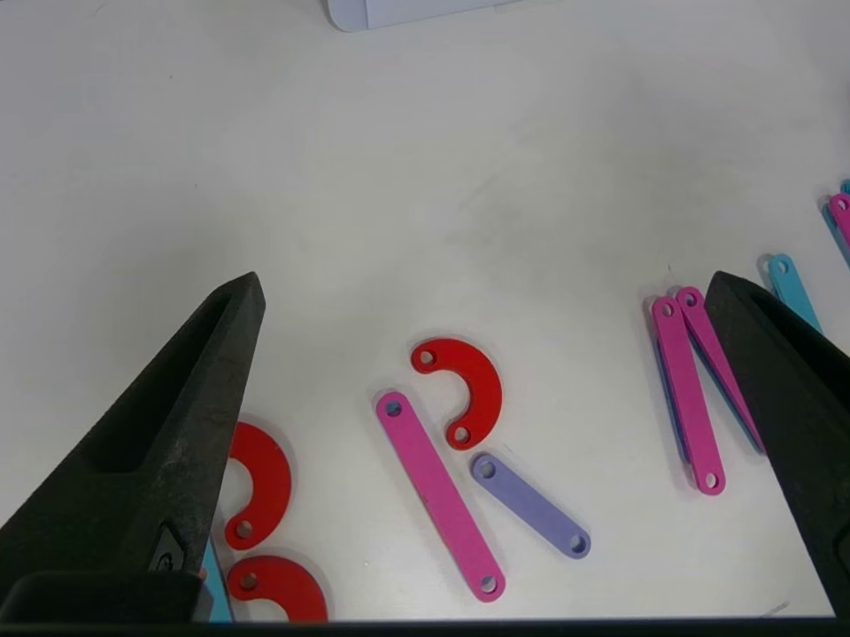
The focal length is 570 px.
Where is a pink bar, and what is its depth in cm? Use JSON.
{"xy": [455, 525], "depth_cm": 32.4}
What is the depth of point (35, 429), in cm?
30.4
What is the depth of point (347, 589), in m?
0.315
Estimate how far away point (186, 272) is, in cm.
33.6
